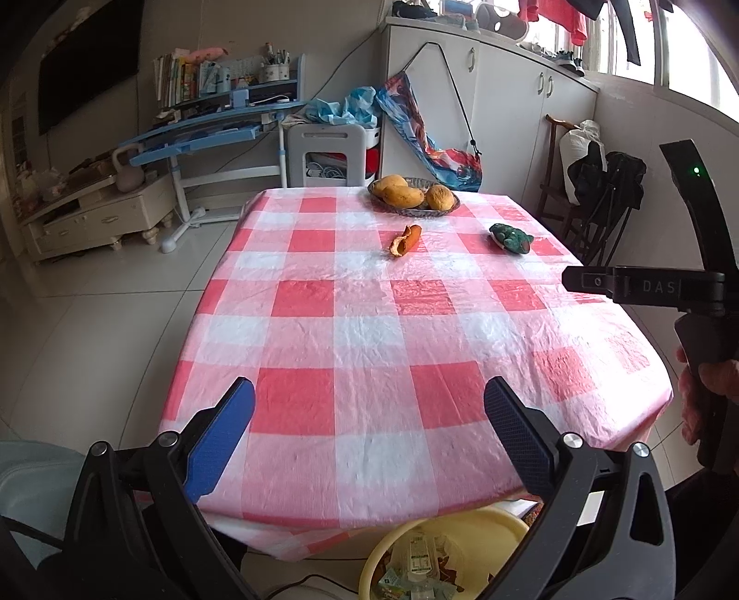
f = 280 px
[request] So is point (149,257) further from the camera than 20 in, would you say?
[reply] Yep
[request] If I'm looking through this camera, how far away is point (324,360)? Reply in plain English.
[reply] 8.2 in, roughly.
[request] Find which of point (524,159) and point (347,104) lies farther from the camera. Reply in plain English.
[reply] Looks like point (524,159).
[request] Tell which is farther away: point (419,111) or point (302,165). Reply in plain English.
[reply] Farther: point (302,165)
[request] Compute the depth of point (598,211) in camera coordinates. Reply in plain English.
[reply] It's 34.0 in away.
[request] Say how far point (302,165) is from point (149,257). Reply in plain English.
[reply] Close to 33.9 in.
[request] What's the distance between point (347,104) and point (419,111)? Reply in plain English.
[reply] approx 11.7 in
